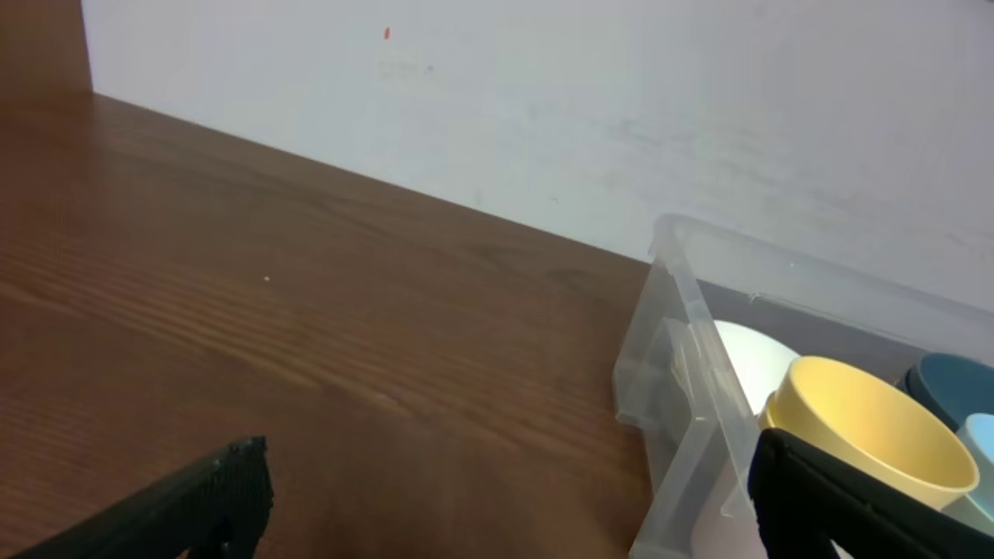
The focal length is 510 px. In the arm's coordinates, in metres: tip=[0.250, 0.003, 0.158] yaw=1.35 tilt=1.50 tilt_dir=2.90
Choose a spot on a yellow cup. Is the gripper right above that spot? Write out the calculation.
Yellow cup: at (870, 435)
Where the gripper would land: below the image
Gap right in the image ≈ 0.191 m
Gap up in the image ≈ 0.096 m
Image right, in the arm's axes = (cos(yaw), sin(yaw)) = (cos(1.35), sin(1.35)) = (0.219, 0.976)
Image up, in the arm's axes = (-sin(yaw), cos(yaw)) = (-0.976, 0.219)
Move = gap right × image right + gap up × image up = 0.191 × (0.219, 0.976) + 0.096 × (-0.976, 0.219) = (-0.052, 0.207) m
New position = tip + move = (0.250, 0.003) + (-0.052, 0.207) = (0.198, 0.210) m
Distance to move = √((-0.052)² + 0.207²) = 0.213 m
Lined up (within 0.02 m)? 0.213 ≥ 0.02, so no
